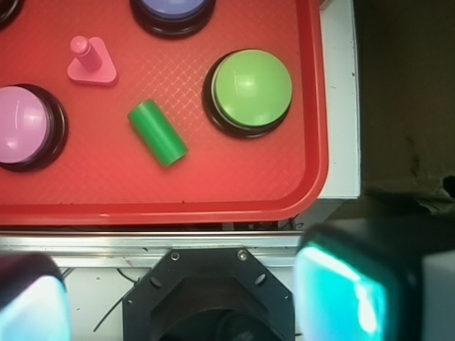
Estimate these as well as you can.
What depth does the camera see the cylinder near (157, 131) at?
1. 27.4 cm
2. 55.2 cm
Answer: 1.
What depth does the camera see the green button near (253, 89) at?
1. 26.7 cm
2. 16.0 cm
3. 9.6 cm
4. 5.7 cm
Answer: 1.
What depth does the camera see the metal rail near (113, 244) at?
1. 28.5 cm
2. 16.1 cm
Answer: 1.
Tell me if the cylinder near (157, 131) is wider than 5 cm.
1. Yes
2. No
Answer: 2.
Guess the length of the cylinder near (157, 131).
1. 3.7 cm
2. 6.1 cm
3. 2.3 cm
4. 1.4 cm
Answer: 2.
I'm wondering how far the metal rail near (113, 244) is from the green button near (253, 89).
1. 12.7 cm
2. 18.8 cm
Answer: 2.
